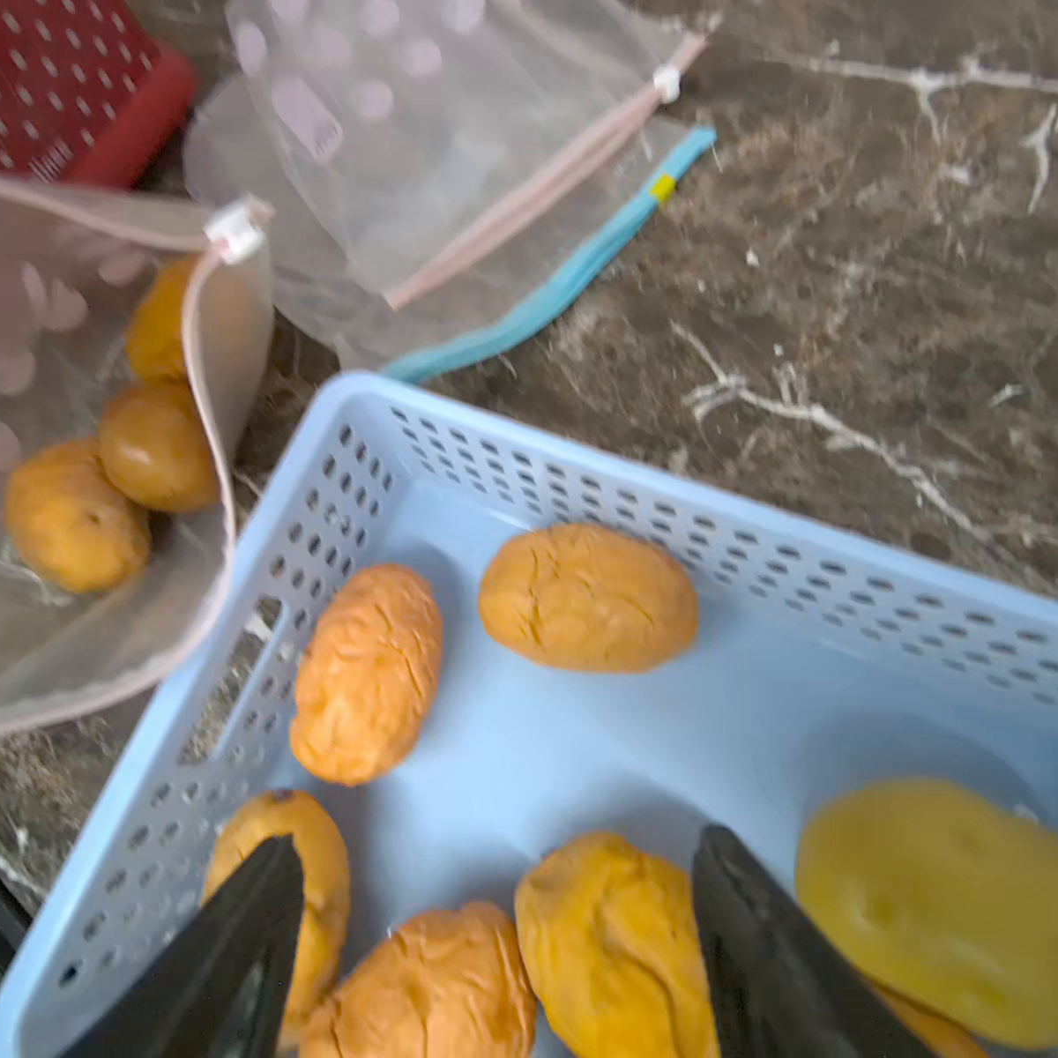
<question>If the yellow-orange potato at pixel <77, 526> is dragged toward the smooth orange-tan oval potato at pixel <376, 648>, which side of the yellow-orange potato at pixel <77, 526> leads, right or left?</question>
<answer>Right</answer>
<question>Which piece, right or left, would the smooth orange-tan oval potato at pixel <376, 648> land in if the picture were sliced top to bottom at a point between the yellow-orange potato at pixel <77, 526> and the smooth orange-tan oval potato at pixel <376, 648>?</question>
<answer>Right</answer>
